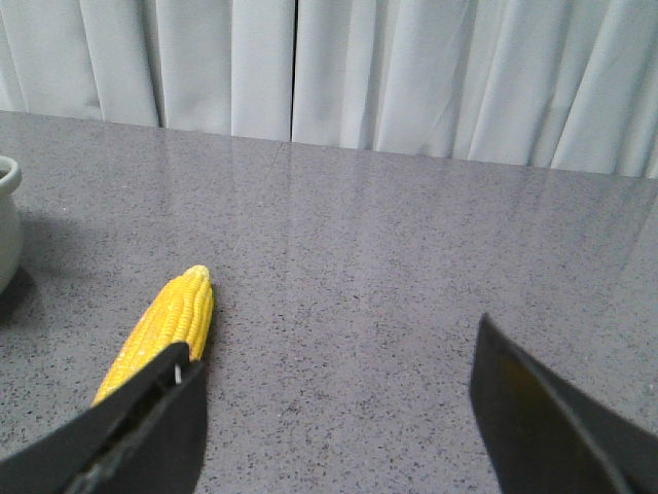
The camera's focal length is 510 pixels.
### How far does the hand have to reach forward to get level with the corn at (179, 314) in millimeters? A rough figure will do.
210 millimeters

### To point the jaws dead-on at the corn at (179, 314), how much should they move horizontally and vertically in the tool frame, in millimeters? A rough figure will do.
106 millimeters to the left, then 103 millimeters down

